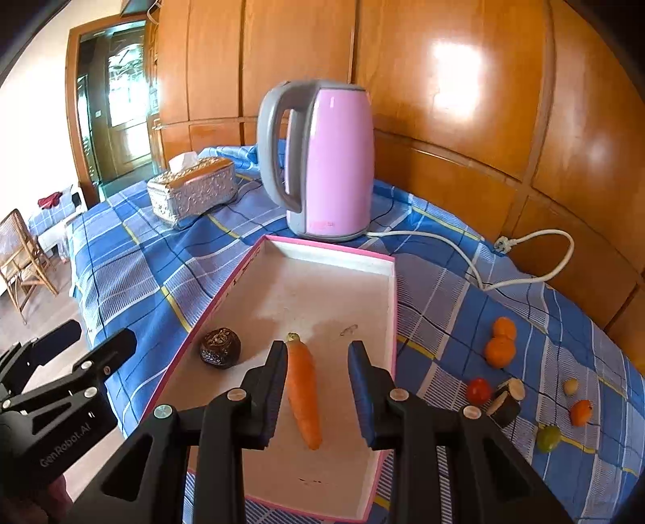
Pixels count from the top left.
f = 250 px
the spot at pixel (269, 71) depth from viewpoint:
48 cm
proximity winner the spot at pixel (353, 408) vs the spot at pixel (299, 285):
The spot at pixel (353, 408)
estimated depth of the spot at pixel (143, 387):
19 cm
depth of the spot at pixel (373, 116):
42 cm
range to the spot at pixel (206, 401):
19 cm
